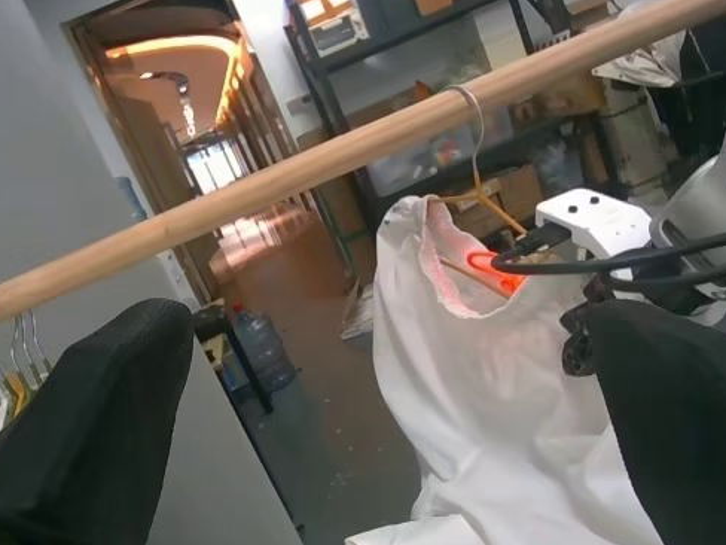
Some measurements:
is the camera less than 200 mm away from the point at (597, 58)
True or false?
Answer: false
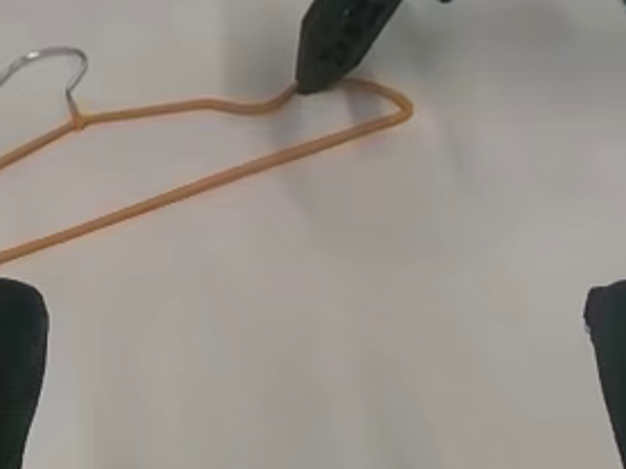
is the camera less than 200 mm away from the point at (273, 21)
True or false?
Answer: false
